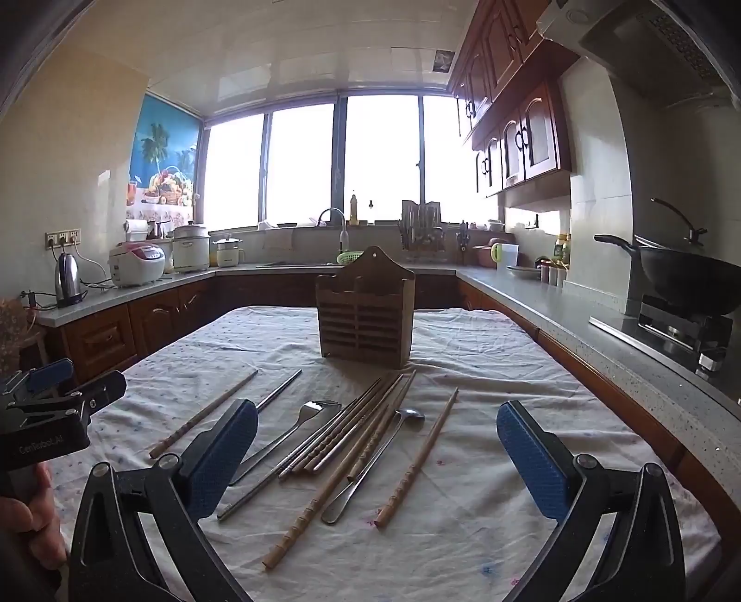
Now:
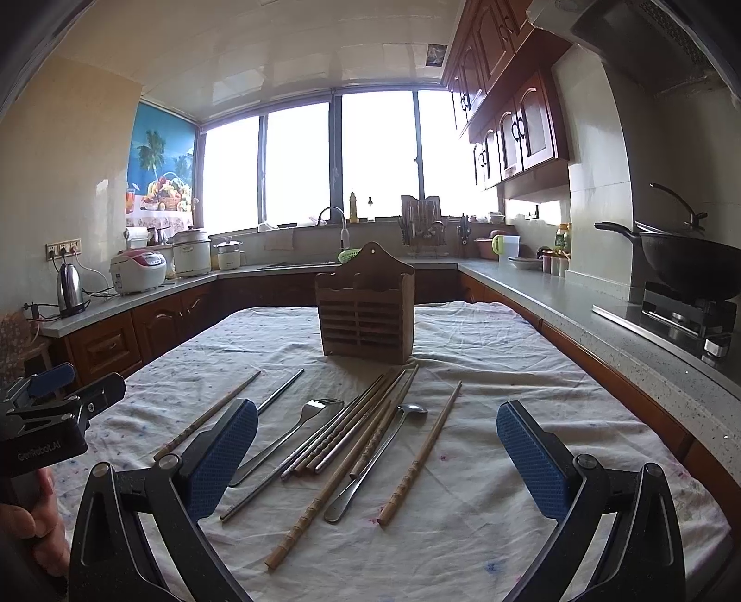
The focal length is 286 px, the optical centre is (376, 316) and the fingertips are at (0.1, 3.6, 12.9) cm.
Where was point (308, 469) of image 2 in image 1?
[305, 470]
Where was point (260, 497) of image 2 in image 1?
[258, 497]
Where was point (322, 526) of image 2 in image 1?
[320, 527]
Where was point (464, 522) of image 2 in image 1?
[460, 525]
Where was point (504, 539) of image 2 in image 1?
[499, 543]
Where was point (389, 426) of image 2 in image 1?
[386, 430]
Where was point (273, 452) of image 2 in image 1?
[271, 452]
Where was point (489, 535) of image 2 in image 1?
[484, 539]
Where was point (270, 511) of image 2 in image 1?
[268, 511]
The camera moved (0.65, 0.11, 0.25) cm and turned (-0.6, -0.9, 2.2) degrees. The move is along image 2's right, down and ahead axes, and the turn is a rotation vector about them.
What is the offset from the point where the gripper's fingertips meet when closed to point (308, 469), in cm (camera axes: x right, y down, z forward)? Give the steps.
In image 1: (305, 470)
Lens distortion: too large to triangulate
Depth ~ 21.5 cm
Right of the camera ~ -5.9 cm
Down from the camera ~ 13.1 cm
From the fingertips = (right, down, depth) - fingertips = (-5.9, 13.1, 21.5) - (0.1, 3.6, 12.9) = (-6.0, 9.5, 8.6) cm
Between the fingers? no
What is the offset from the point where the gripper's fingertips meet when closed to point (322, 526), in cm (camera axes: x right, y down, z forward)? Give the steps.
In image 1: (320, 527)
Lens distortion: too large to triangulate
Depth ~ 15.9 cm
Right of the camera ~ -3.8 cm
Down from the camera ~ 14.9 cm
From the fingertips = (right, down, depth) - fingertips = (-3.8, 14.9, 15.9) - (0.1, 3.6, 12.9) = (-3.9, 11.3, 3.0) cm
Between the fingers? no
